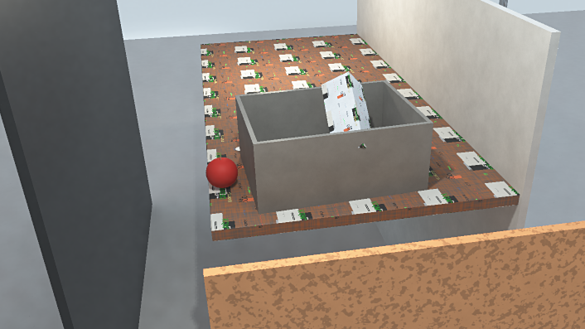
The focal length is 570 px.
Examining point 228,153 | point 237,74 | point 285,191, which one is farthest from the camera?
point 237,74

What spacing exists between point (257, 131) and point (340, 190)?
0.324 meters

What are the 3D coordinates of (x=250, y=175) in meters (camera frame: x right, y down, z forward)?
(-0.096, 0.025, 1.323)

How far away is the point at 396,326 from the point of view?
1.014 m

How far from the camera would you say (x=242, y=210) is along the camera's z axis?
128.4cm

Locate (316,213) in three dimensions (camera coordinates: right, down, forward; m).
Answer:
(0.054, 0.107, 1.260)

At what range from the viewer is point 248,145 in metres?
1.291

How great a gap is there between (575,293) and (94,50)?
1511 mm

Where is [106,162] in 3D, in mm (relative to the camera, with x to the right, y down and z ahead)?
(-582, -8, 1822)

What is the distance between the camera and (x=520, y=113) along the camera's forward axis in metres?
1.266

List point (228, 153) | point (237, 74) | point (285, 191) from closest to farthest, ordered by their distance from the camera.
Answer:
point (285, 191) < point (228, 153) < point (237, 74)

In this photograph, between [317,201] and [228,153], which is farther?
[228,153]

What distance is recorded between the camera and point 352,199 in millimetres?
1301

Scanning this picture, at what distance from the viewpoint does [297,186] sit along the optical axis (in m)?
1.254

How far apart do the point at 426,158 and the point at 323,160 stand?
243 millimetres

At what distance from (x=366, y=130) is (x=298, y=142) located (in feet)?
0.493

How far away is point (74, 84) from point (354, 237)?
1412 millimetres

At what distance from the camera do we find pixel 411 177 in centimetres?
130.9

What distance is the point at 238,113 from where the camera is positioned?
1.430 metres

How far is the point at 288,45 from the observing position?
245.8 centimetres

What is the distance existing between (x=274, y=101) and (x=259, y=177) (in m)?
0.309

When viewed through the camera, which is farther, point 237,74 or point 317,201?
point 237,74
